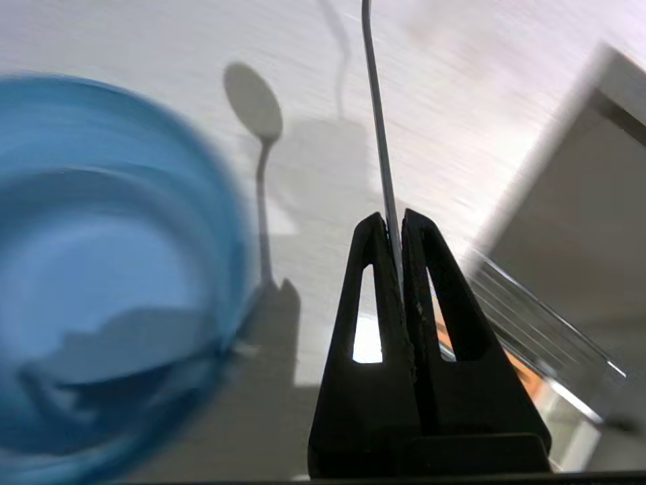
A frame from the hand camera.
**Can you tell how far point (49, 448) is from the camera? Tell me briefly.**
The depth is 0.227m.

**What distance is point (271, 348) from the camera at? Tell me briefly.**
It's 0.250m away.

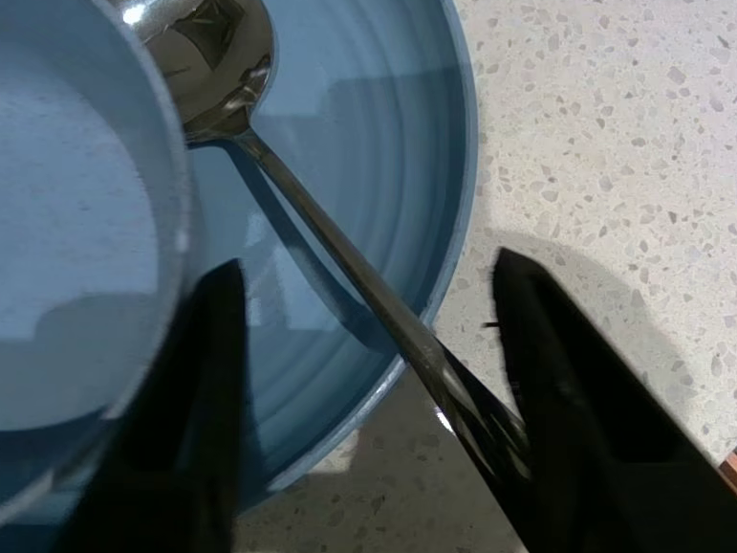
**Can you tell how far point (618, 293) is from the camera? Tell me briefly.**
The depth is 0.174m.

**What distance is point (246, 110) from the camera at? Tell me briefly.**
It's 0.159m away.

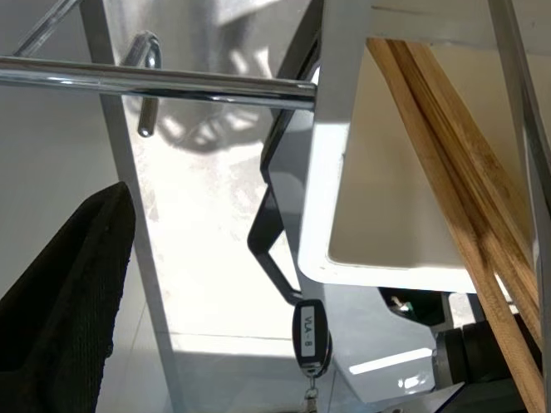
**Can you tell how far point (2, 173) is from the camera? Tell me briefly.**
The depth is 0.523m.

**What distance is point (392, 376) from the camera at? Tell me briefly.**
It's 0.859m away.

